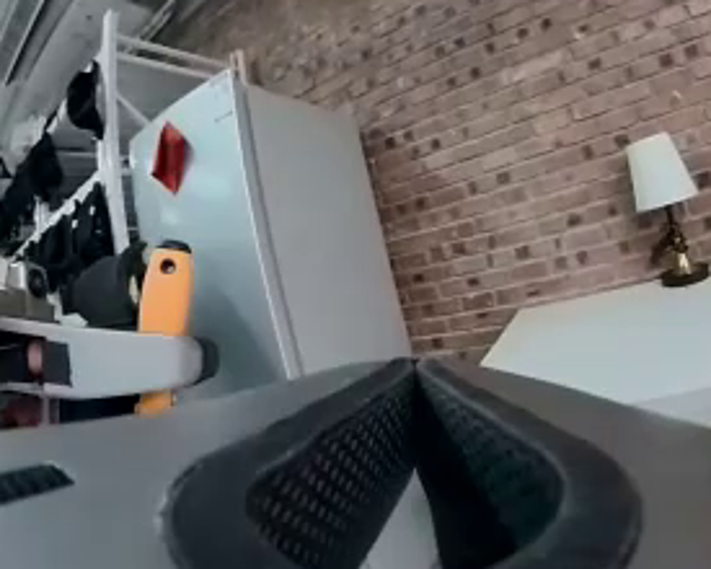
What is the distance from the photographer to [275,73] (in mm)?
1544

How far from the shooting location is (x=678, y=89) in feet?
2.487

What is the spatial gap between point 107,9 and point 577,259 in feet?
8.496

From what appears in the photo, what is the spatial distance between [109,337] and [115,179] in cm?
118.4

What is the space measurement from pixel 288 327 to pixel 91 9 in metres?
2.160

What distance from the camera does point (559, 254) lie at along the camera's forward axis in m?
1.074

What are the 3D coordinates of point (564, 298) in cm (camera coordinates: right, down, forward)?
(62.0, 6.9, 109.7)

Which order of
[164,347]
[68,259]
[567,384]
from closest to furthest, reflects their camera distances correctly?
1. [164,347]
2. [567,384]
3. [68,259]

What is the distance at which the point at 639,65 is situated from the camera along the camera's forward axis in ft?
2.619

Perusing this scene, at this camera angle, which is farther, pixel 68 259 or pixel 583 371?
pixel 68 259

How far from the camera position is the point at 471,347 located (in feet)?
4.283

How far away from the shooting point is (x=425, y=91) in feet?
3.882

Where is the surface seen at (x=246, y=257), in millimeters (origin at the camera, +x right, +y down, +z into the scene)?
(-242, -54, 880)

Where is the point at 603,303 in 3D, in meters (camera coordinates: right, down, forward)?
(0.649, 0.084, 0.939)

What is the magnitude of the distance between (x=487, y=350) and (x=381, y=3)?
51.54 inches

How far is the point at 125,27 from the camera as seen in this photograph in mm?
1863

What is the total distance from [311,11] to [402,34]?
0.486 meters

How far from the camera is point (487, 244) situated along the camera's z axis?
119.3 cm

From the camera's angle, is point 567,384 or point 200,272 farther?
point 200,272

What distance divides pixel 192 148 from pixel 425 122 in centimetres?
74.0

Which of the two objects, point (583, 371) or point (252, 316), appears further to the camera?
point (252, 316)

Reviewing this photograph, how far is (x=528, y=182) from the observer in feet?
3.513

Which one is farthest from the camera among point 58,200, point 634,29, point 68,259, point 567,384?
point 58,200
